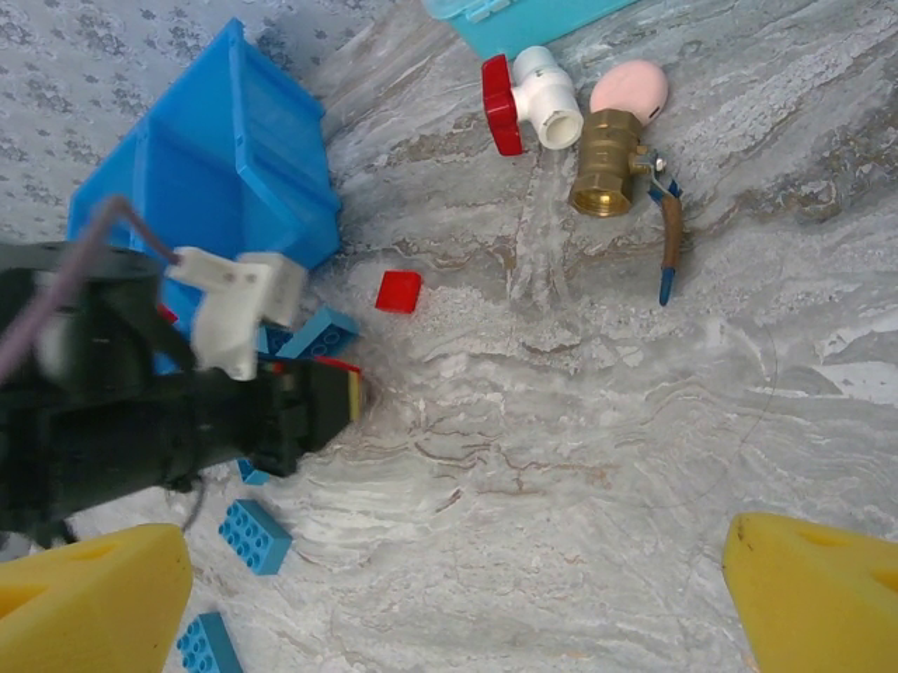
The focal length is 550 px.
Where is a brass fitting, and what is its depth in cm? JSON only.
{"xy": [612, 154], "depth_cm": 32.7}
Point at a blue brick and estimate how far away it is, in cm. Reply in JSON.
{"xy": [260, 540], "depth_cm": 41.8}
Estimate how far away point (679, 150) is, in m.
0.34
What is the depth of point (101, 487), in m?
0.24
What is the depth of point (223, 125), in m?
0.59
